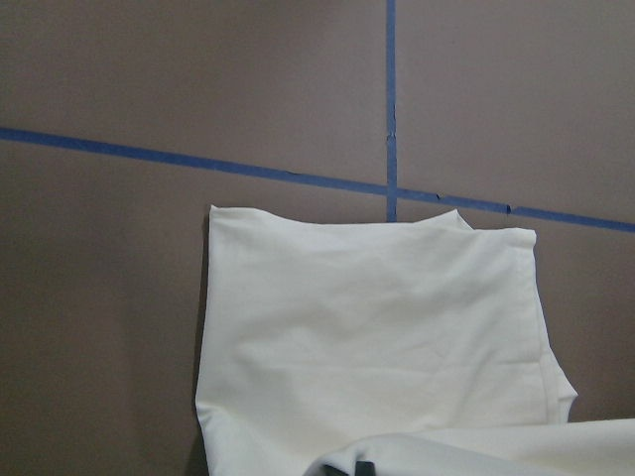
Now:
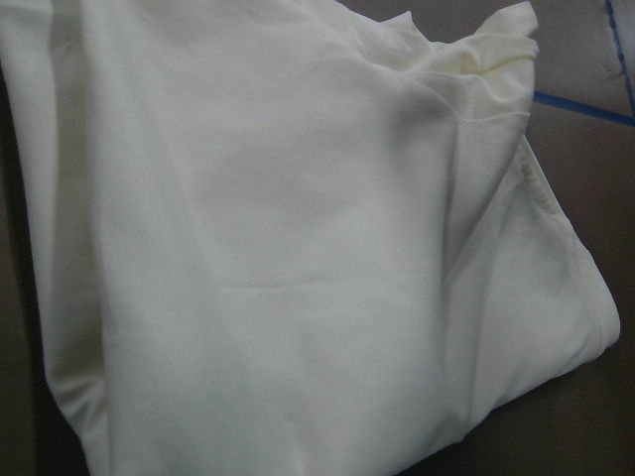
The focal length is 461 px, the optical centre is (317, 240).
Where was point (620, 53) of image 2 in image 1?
out of view
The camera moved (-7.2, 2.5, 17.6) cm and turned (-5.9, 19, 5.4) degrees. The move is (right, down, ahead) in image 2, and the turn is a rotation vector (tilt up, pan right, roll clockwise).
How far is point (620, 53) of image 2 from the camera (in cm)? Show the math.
Match in image 1: out of view, so can't triangulate
Depth by eye ≈ 47.4 cm
